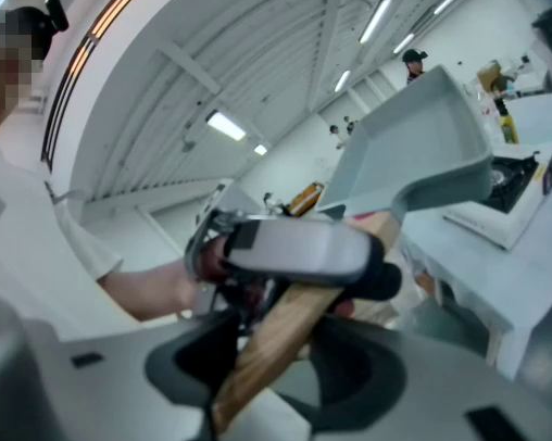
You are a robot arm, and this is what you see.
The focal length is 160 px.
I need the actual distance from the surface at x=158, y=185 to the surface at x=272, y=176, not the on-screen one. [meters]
I'd say 4.29 metres.

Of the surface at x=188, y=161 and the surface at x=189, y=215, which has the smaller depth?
the surface at x=188, y=161

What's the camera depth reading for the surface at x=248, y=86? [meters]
The surface at x=248, y=86 sits about 2.16 metres away.

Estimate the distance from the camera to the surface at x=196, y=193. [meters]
It's 3.54 metres away.

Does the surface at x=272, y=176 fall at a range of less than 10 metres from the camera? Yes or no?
Yes

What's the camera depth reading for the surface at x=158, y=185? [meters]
Roughly 2.54 metres.

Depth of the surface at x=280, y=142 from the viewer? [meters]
5.82 metres, roughly.

